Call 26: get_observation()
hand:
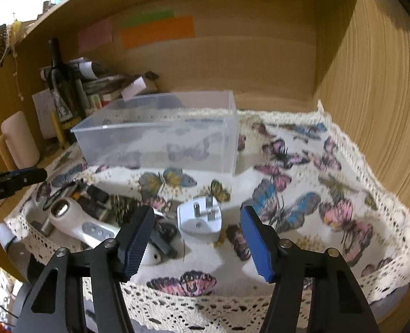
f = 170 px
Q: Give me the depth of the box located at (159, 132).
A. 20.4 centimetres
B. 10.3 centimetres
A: A
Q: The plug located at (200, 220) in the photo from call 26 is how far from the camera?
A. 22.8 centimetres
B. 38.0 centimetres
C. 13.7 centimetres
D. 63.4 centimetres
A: C
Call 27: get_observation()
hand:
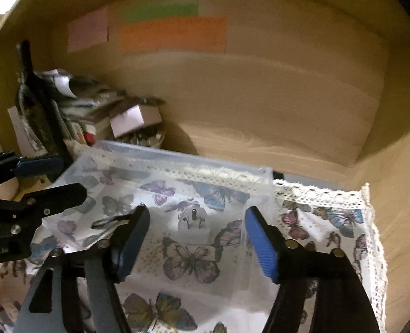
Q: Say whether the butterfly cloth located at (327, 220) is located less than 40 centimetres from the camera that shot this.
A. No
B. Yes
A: B
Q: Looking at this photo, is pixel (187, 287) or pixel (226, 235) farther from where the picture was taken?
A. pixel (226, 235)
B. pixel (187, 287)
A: A
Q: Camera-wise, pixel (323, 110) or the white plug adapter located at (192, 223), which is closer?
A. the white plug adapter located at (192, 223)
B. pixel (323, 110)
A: A
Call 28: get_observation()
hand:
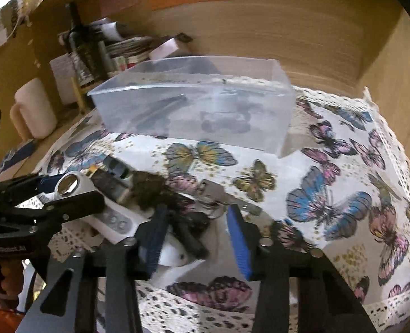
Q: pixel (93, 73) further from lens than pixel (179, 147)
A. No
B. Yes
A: B
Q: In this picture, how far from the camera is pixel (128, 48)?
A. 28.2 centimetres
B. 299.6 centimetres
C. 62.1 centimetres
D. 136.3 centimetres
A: A
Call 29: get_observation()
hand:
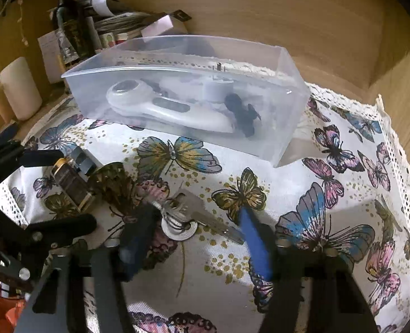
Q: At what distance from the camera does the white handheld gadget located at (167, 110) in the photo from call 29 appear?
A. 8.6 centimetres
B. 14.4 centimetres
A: B
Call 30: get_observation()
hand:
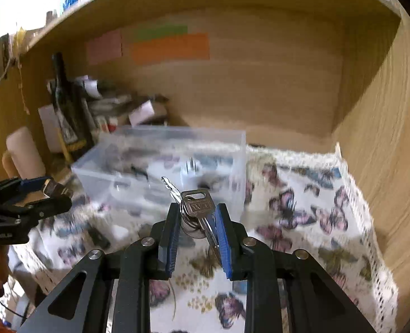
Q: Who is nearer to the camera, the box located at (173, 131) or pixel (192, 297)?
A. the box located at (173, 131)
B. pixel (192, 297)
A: B
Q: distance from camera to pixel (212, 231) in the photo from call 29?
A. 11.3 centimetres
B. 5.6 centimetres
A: A
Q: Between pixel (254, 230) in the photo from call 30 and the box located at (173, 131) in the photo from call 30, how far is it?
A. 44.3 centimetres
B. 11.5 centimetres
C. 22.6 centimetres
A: C
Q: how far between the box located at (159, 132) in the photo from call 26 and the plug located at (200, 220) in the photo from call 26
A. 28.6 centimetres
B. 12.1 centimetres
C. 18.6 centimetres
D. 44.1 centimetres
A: B
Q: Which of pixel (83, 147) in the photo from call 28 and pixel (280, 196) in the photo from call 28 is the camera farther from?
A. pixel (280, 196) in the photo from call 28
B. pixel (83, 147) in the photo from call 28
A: B
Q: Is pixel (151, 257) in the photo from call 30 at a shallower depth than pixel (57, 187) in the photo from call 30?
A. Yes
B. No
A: A
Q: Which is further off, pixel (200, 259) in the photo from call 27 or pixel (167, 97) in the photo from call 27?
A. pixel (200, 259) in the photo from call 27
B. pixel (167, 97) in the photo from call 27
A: B
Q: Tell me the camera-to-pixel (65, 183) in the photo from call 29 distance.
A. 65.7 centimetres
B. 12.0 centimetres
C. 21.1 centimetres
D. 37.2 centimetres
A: B
